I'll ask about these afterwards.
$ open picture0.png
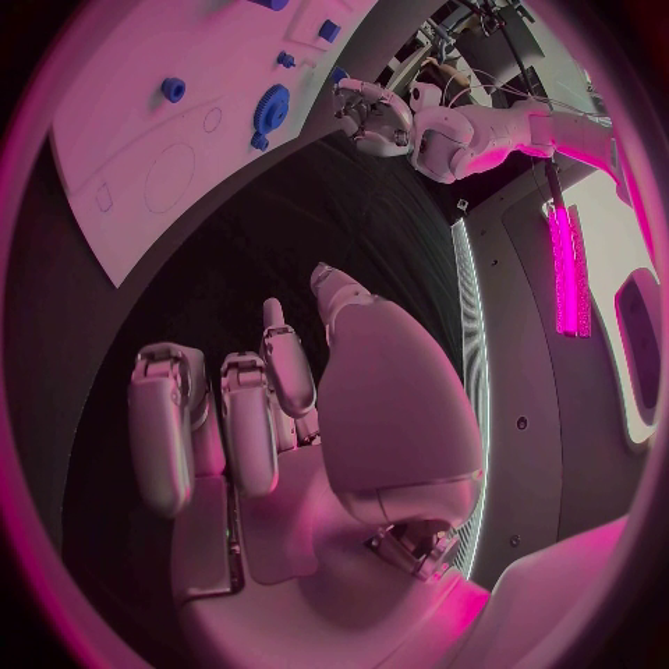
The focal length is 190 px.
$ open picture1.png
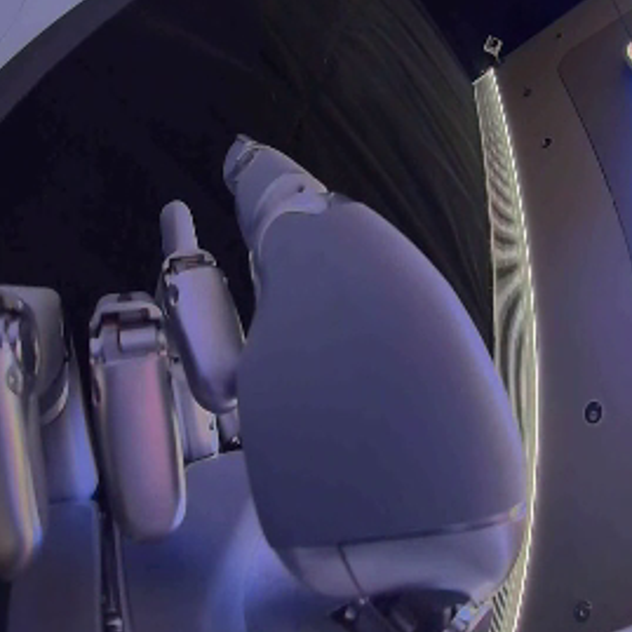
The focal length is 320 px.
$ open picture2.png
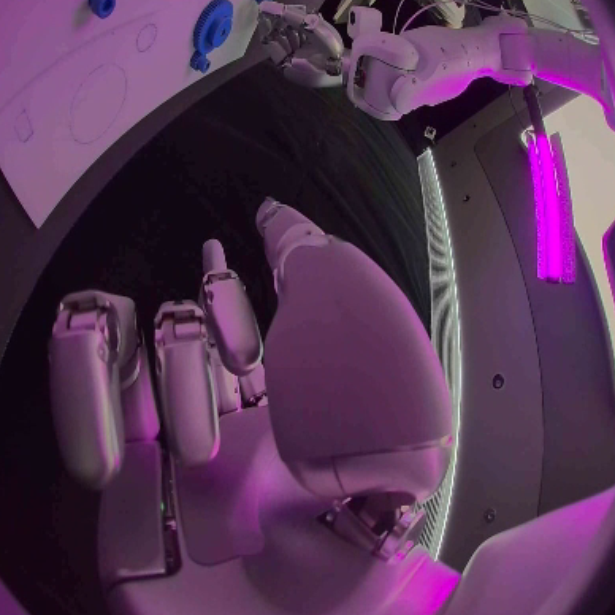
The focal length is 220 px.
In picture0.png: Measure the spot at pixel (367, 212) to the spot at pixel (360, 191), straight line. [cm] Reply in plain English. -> Around 15.3 cm, point to point.
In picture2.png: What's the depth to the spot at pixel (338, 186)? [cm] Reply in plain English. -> Somewhere near 111.1 cm.
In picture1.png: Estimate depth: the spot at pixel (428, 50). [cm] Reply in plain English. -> 194.6 cm or so.
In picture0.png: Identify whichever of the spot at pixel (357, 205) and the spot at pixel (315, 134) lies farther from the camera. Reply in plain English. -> The spot at pixel (357, 205), I'd say.
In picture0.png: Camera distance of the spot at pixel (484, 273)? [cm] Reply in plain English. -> Approximately 167.0 cm.
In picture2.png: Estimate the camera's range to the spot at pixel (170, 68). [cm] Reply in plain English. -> Maybe 14.1 cm.
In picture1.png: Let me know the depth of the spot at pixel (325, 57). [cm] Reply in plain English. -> It's 102.8 cm away.
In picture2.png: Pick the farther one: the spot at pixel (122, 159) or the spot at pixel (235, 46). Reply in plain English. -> My answer is the spot at pixel (235, 46).
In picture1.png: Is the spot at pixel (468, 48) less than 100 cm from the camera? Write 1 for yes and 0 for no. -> 0
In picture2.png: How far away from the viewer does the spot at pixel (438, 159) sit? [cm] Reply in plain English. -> Close to 235.1 cm.
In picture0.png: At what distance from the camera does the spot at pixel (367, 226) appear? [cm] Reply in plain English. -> 107.0 cm from the camera.
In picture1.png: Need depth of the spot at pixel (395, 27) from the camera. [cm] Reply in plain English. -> About 161.6 cm.
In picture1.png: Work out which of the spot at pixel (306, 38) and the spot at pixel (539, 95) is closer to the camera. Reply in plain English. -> Looks like the spot at pixel (306, 38).
